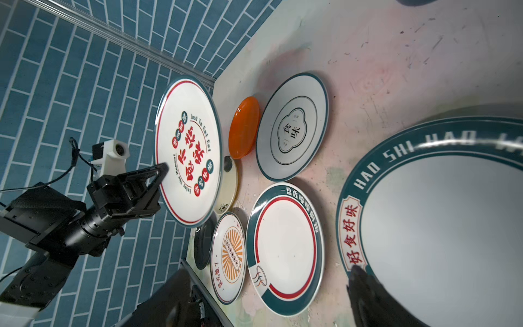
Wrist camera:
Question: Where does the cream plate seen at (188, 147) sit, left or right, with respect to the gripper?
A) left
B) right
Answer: A

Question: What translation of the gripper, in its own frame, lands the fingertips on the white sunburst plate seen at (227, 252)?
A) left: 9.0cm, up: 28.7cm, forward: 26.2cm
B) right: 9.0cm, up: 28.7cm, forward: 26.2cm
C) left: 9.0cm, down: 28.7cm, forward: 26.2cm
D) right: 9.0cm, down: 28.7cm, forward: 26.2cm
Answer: C

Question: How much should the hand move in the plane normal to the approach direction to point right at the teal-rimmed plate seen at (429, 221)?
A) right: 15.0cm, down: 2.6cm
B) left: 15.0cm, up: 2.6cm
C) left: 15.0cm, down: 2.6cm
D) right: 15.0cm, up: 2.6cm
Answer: A

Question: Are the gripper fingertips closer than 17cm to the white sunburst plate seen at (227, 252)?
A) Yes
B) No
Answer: B

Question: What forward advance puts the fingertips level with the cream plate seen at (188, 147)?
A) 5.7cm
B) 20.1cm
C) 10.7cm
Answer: B

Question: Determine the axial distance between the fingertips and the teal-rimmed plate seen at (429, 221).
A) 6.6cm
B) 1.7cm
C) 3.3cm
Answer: A

